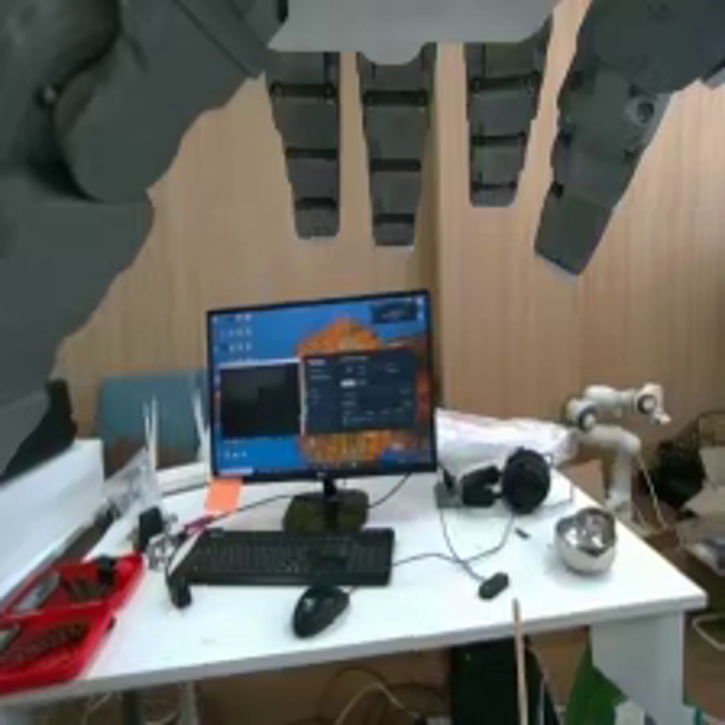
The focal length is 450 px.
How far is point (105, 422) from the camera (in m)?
2.46
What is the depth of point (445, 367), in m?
2.52
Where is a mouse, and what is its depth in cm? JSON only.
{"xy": [318, 606], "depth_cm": 73.1}
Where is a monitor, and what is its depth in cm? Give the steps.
Pixel: (318, 390)
Edge pixels: (211, 396), (431, 382)
Span in the image = sqrt((431 - 211)^2 + (396 - 382)^2) = 220 px
Real span: about 52.9 cm
Depth = focal length * real span / span in the image = 450 * 52.9 / 220 = 108.2 cm
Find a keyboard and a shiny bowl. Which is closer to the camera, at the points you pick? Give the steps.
Keyboard: pixel (221, 558), depth: about 91.8 cm
Shiny bowl: pixel (584, 538), depth: about 81.9 cm
Comparison: 81.9 < 91.8
Answer: shiny bowl
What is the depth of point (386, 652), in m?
0.70
